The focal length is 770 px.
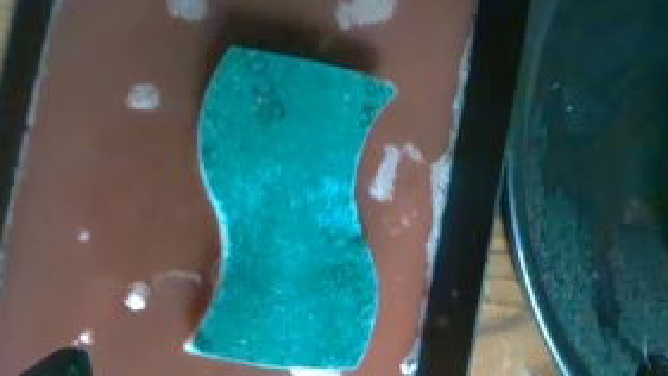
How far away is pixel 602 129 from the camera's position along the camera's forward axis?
1.166ft

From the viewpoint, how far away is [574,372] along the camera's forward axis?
13.60 inches

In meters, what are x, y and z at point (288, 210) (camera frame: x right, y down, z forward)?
(-0.017, 0.008, 0.296)

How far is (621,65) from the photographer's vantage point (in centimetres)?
35.6

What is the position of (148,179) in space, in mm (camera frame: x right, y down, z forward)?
(-72, -4, 307)

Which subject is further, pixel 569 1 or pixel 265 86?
pixel 569 1

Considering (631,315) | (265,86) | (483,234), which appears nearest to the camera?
(265,86)

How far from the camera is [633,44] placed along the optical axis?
35.6cm

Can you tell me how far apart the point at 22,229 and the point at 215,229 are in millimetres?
72

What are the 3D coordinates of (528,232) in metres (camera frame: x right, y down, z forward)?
(0.087, 0.019, 0.346)

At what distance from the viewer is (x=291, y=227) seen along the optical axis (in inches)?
11.67

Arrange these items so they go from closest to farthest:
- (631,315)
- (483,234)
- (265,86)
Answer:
(265,86), (483,234), (631,315)

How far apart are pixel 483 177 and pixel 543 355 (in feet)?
0.30

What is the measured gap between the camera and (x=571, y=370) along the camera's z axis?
0.35m

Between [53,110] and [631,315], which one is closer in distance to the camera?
[53,110]

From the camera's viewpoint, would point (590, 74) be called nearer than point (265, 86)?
No

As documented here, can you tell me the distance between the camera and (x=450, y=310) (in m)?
0.34

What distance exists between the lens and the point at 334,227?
305 mm

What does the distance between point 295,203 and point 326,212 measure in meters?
0.01

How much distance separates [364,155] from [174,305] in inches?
3.85

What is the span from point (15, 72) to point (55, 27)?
23 mm

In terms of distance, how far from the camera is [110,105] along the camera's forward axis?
11.87 inches

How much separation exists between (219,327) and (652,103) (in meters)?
0.23
